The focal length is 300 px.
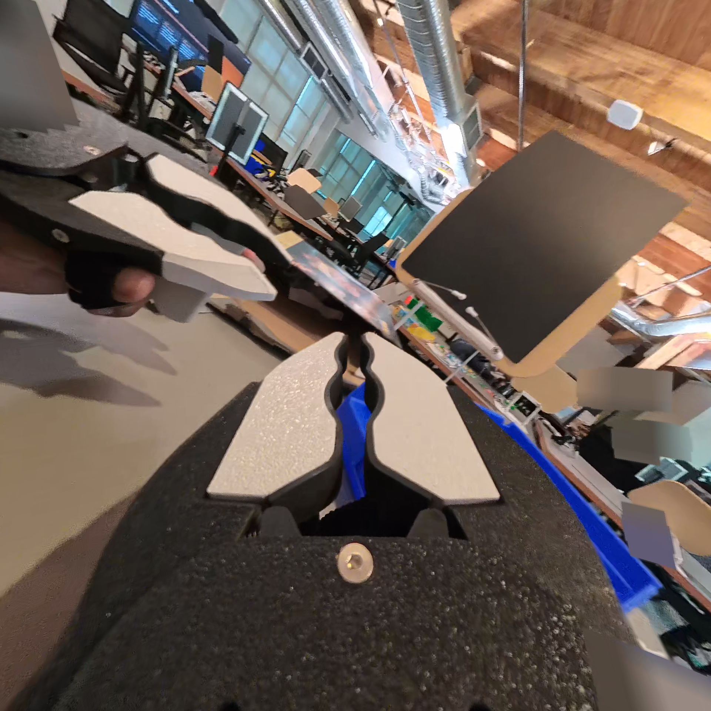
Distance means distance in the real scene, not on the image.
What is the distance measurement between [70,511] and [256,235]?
17.1 cm

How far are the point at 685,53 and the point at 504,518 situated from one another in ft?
13.594

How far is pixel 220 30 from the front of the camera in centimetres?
451.9

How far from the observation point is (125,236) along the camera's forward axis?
0.131 metres

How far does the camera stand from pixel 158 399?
0.218 m

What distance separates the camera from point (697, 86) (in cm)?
232.9

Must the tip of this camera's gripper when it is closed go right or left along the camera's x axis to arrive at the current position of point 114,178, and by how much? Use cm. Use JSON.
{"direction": "left", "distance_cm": 12.8}

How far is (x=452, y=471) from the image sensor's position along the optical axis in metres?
0.069

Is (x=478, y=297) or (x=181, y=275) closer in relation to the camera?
(x=181, y=275)

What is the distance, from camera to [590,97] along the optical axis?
2740mm

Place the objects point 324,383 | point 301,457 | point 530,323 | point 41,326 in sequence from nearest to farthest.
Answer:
point 301,457, point 324,383, point 41,326, point 530,323

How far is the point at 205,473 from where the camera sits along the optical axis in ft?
0.221

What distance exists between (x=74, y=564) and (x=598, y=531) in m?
0.461

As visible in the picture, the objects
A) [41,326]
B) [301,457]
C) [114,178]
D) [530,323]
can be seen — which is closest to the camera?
[301,457]

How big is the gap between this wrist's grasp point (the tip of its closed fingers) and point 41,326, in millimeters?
221

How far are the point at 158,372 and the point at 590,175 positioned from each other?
75.9 centimetres

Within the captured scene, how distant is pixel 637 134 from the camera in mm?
3140

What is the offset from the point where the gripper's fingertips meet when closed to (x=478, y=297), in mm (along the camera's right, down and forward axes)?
(224, -97, 397)

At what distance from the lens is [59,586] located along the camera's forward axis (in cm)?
12.2

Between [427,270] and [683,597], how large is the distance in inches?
79.00

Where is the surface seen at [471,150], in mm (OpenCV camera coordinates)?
(1704, -3012, 4391)

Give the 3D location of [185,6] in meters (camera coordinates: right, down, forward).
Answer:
(-2.391, -4.910, 4.192)

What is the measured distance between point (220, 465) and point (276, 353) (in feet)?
1.019

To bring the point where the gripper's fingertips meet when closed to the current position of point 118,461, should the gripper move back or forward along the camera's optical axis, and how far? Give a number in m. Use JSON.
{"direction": "forward", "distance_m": 0.027}

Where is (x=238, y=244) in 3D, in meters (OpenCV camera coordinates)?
(-0.077, -0.073, 0.198)

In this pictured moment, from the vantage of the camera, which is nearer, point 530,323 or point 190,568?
point 190,568

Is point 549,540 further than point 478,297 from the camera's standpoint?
No
